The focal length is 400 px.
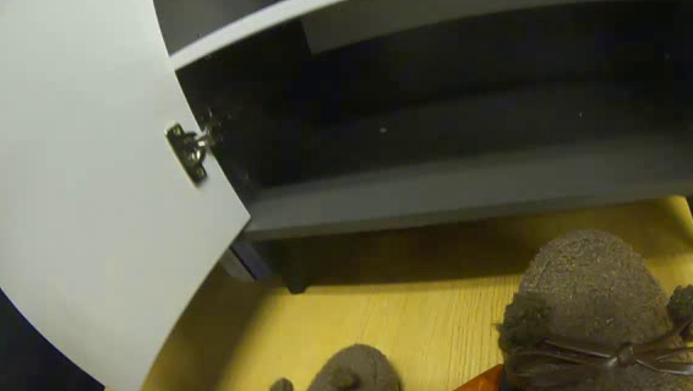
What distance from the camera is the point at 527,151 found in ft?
1.079

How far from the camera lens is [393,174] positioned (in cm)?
38.3

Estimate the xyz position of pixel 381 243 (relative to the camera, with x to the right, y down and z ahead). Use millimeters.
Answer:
(43, 68, 495)

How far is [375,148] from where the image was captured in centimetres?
45.5

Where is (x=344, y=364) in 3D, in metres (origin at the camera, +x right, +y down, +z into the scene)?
(-0.013, 0.153, 0.299)

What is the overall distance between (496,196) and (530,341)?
0.661 feet

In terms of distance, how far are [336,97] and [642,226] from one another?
19.66 inches

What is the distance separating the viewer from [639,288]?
11.6 cm

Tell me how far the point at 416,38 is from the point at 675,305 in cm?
52.6

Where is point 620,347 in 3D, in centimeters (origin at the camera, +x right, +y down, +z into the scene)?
(7.7, 5.4, 8.8)

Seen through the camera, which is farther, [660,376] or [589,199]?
[589,199]

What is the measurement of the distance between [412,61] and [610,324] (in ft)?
1.713

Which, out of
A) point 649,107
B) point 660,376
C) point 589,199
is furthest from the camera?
point 649,107

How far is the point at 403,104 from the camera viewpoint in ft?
1.863

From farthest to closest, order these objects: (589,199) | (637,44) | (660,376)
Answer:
(637,44), (589,199), (660,376)

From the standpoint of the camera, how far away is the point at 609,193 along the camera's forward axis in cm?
24.1

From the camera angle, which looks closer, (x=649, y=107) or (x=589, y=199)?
(x=589, y=199)

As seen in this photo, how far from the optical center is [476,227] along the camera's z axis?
1.454 feet

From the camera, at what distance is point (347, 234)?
54.4cm

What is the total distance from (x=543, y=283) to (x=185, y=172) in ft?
1.043

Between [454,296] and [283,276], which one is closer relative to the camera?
[454,296]

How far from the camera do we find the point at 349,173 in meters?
0.423

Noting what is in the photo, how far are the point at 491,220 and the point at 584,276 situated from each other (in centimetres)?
31.6
